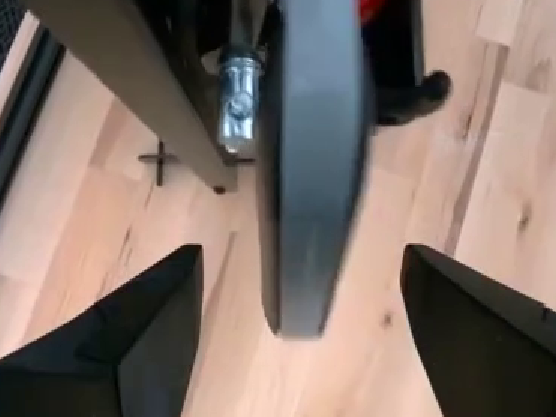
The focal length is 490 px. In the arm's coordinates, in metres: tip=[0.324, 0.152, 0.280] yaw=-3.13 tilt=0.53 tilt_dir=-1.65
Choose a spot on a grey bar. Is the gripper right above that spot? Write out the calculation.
Grey bar: at (309, 134)
Going straight down, the gripper lands at: (265, 271)
Offset right in the image ≈ -0.007 m, after correcting for the viewing angle (in raw pixels, the point is right of the landing spot)
Offset up in the image ≈ 0.018 m
Image right, in the arm's axes = (cos(yaw), sin(yaw)) = (cos(-3.13), sin(-3.13)) = (-1.000, -0.012)
Image up, in the arm's axes = (-sin(yaw), cos(yaw)) = (0.012, -1.000)
Move = offset right × image right + offset up × image up = -0.007 × (-1.000, -0.012) + 0.018 × (0.012, -1.000) = (0.007, -0.018) m
Goal = tip + move = (0.324, 0.152) + (0.007, -0.018) = (0.331, 0.134) m
Length of the move = √(0.007² + (-0.018)²) = 0.019 m
Lined up (within 0.02 m)? 0.019 < 0.02, so yes
